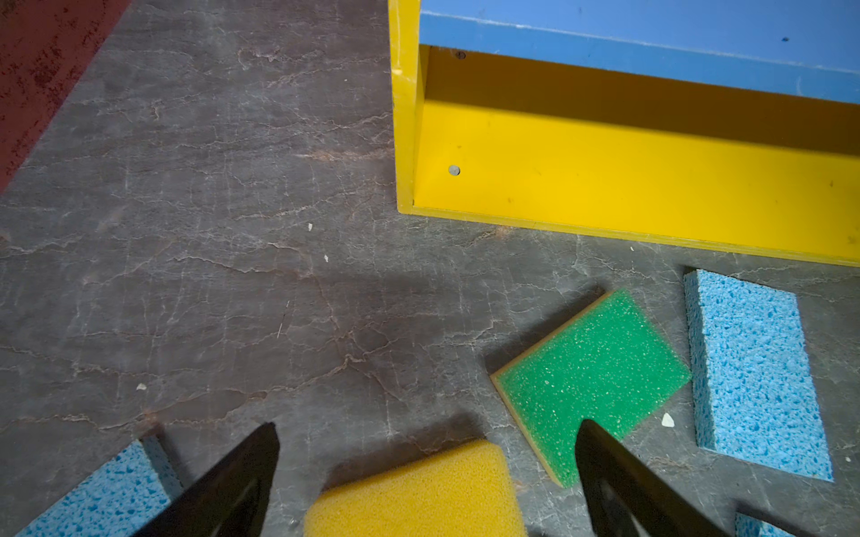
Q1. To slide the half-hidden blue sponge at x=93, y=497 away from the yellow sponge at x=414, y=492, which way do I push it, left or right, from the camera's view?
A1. left

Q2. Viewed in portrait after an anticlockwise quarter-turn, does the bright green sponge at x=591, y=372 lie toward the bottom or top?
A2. top

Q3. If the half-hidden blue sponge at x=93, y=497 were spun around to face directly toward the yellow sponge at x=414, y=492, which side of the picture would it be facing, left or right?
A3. right

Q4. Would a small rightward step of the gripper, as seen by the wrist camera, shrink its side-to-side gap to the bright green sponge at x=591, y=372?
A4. yes

